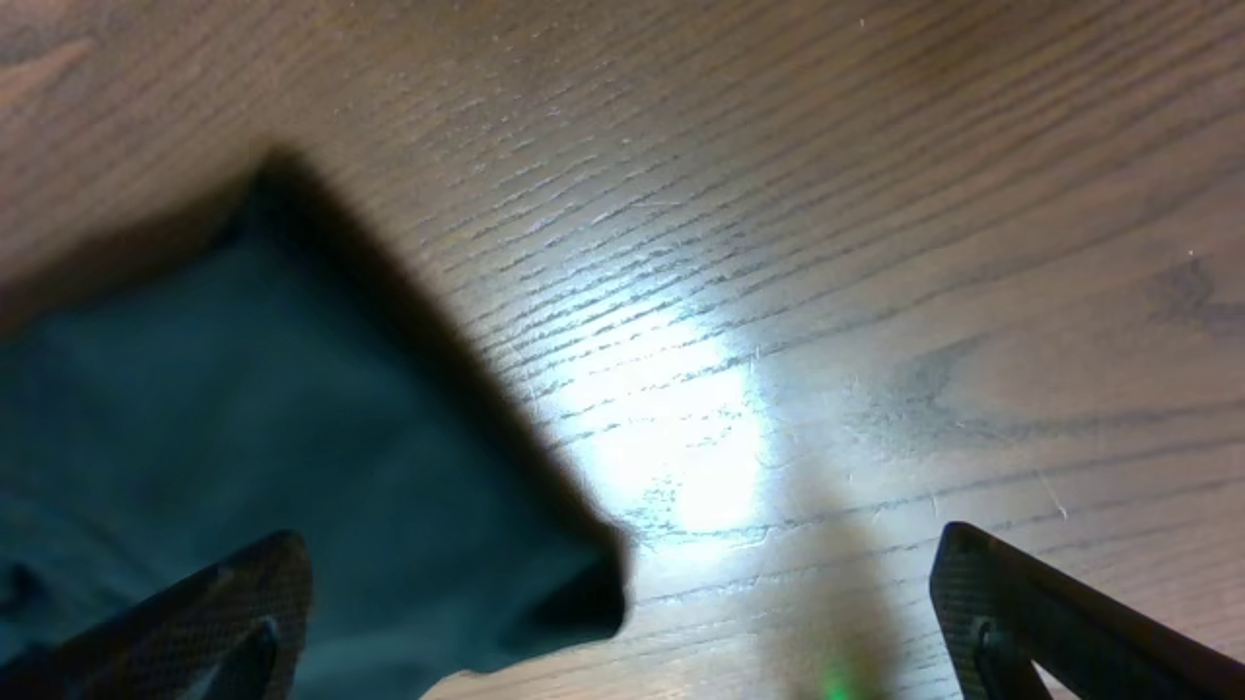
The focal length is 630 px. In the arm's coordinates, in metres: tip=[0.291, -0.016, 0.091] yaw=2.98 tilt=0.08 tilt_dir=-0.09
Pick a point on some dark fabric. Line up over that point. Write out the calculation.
Dark fabric: pixel (226, 415)
Where the gripper would land: (645, 317)
Offset right in the image ≈ -0.144 m
Offset up in the image ≈ -0.042 m
Image right, in the arm's axes = (cos(yaw), sin(yaw)) = (cos(2.98), sin(2.98)) = (-0.987, 0.161)
Image up, in the arm's axes = (-sin(yaw), cos(yaw)) = (-0.161, -0.987)
Move = offset right · image right + offset up · image up = -0.144 · (-0.987, 0.161) + (-0.042) · (-0.161, -0.987) = (0.149, 0.018) m
Target = tip + move = (0.291, -0.016) + (0.149, 0.018) = (0.440, 0.002) m
Length of the move = √(0.149² + 0.018²) = 0.150 m
Lined up before moving (within 0.02 m)? 0.150 ≥ 0.02, so no
